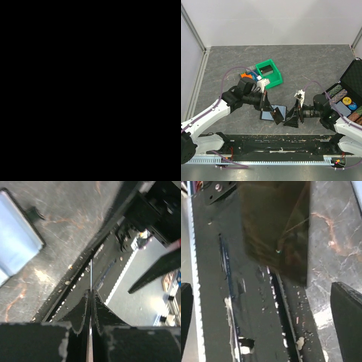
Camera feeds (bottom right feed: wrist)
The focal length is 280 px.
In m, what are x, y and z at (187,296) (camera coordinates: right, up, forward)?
(-0.041, -0.012, 0.135)

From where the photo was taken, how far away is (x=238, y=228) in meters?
0.372

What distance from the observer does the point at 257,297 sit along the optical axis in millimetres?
323

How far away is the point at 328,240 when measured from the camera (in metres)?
0.288

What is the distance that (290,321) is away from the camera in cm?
29.5

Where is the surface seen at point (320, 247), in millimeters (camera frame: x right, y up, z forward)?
(51, 26, 292)

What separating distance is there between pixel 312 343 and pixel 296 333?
0.81 inches

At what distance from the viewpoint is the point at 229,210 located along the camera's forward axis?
1.280 ft

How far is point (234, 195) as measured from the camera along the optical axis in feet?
1.296

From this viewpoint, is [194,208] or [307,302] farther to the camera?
[194,208]

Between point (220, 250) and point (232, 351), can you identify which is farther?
point (220, 250)

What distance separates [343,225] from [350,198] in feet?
0.099

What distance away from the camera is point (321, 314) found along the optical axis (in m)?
0.272

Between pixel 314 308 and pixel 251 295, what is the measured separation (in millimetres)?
83

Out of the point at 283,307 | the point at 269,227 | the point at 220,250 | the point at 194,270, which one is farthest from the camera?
the point at 194,270

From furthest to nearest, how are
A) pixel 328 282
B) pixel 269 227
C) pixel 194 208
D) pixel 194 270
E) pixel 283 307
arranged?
pixel 194 208
pixel 194 270
pixel 283 307
pixel 328 282
pixel 269 227

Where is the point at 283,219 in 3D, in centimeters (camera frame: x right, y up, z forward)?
(0.6, 2.8, 15.1)

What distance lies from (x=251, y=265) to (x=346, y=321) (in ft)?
0.747

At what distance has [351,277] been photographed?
26.3 centimetres

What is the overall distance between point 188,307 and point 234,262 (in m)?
0.225

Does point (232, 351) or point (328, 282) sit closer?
point (328, 282)

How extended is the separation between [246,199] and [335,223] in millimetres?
155

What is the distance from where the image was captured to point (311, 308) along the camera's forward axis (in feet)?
0.920
